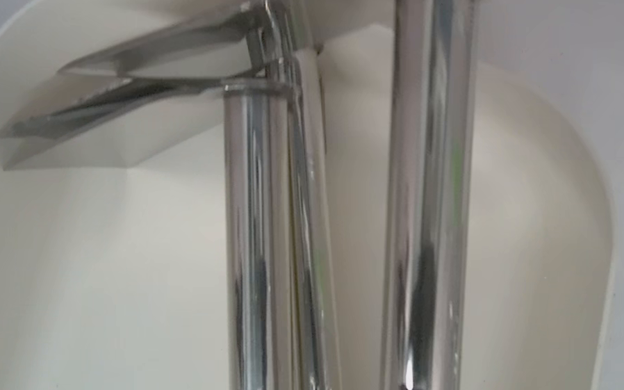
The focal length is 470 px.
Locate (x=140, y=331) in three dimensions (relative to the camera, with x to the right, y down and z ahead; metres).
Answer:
(-0.090, 0.066, 0.256)

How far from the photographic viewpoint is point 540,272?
245 mm

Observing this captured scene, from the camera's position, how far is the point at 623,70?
0.814 feet

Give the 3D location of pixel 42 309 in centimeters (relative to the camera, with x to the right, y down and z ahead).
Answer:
(-14.4, 5.6, 26.0)

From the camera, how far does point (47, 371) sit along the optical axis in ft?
0.856

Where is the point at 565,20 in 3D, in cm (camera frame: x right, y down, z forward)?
(14.3, -9.2, 25.2)

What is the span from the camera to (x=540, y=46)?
252 mm

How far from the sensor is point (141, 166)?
0.847 feet

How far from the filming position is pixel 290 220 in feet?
0.523

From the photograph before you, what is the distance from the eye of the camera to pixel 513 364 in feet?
0.800

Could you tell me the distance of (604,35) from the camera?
9.83 inches

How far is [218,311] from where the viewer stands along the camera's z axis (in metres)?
0.253

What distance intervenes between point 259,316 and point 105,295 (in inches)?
5.43

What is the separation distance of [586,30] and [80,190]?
0.292 meters

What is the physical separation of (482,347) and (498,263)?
0.133ft
